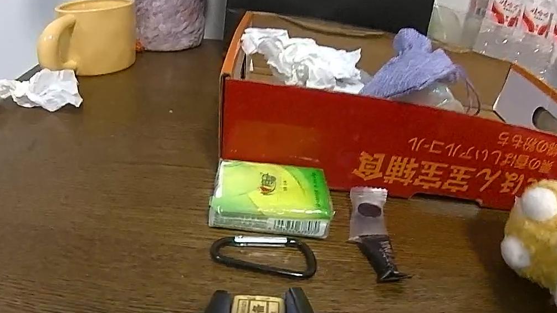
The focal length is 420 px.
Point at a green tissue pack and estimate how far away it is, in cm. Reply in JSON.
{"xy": [256, 197], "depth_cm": 22.8}
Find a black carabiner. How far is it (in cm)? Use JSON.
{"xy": [271, 242], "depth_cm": 22.2}
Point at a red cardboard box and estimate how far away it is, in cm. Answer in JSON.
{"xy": [527, 134], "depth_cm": 23.5}
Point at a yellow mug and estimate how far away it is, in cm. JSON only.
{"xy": [90, 39], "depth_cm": 39.7}
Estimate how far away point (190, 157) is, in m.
0.295
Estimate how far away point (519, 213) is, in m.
0.194
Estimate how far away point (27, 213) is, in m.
0.228
